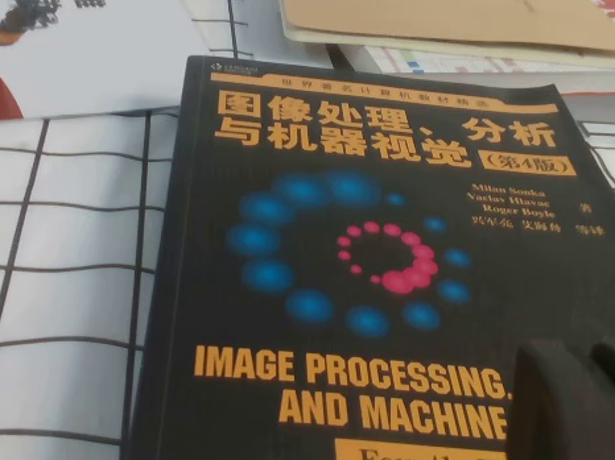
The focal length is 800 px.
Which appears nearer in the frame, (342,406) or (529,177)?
(342,406)

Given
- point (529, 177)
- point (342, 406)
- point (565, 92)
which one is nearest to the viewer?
point (342, 406)

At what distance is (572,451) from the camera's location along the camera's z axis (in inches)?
3.26

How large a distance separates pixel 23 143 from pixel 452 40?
0.243 meters

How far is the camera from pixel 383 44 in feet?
1.495

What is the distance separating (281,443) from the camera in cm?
23.3

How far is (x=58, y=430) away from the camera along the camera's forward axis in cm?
25.7

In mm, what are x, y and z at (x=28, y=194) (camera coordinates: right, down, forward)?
(-122, -16, 347)

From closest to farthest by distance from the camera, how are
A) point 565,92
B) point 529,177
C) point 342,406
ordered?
point 342,406, point 529,177, point 565,92

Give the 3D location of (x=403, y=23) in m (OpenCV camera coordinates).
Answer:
(0.056, -0.121, 0.472)

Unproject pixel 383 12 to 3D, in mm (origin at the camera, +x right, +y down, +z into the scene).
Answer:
(45, -130, 480)

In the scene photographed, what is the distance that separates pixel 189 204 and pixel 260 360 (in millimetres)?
84

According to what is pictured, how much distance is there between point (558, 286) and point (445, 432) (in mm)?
90

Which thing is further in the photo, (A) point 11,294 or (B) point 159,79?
(B) point 159,79

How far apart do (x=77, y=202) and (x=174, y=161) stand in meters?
0.049

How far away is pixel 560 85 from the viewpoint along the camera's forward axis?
46.5 centimetres

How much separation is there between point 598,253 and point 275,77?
17.5cm

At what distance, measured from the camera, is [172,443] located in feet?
0.744

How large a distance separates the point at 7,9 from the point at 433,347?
0.349 m

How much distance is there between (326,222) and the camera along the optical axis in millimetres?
317

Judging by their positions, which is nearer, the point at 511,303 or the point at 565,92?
the point at 511,303

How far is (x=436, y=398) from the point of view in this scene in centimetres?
25.5

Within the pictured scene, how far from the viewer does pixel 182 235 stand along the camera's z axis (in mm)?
299
